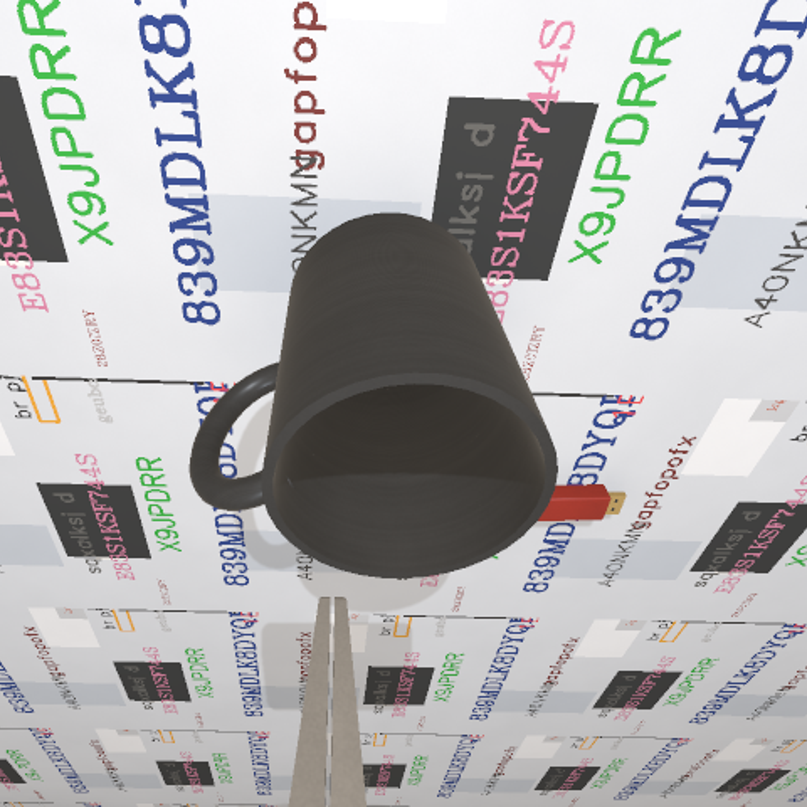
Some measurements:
Which direction and how far sideways to align the fingertips with the mug at (394,444)? Tell me briefly.
0.8 inches to the right, approximately.

how much further does the gripper need to advance to be level with the mug at (394,444)
Tell me briefly.
3.3 inches more.

Is the plug at (582,503) leftwards compared to the claw?
No

